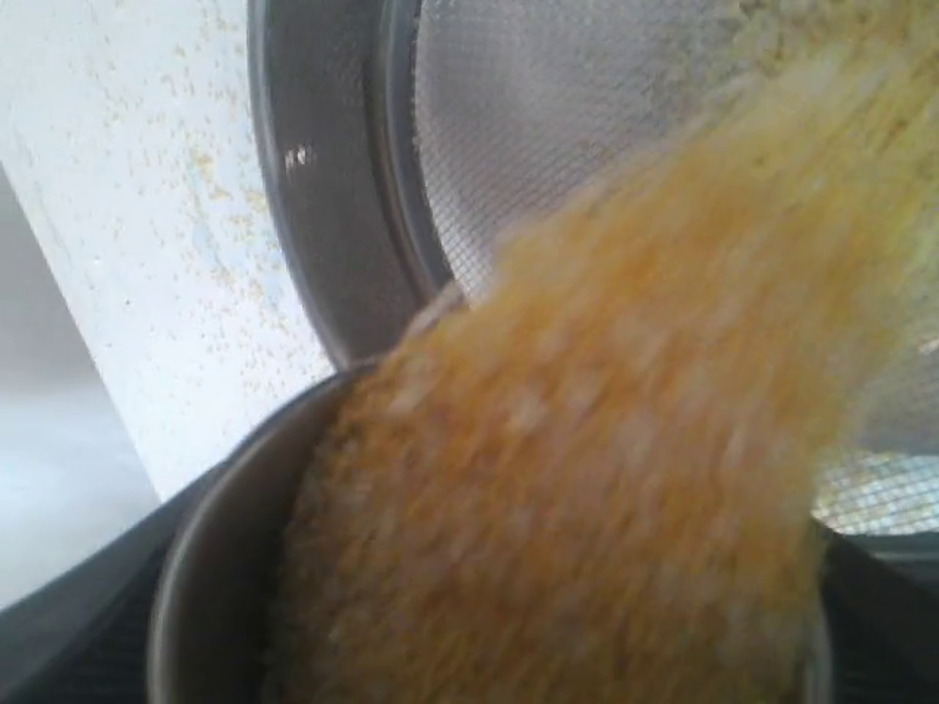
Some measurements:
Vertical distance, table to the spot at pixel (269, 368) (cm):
0.0
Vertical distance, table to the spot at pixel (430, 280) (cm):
2.5
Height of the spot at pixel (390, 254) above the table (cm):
3.4
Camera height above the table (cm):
17.4
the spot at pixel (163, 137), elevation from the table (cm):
0.0
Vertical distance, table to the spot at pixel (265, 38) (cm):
5.4
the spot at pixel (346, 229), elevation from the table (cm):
4.5
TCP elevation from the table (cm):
9.7
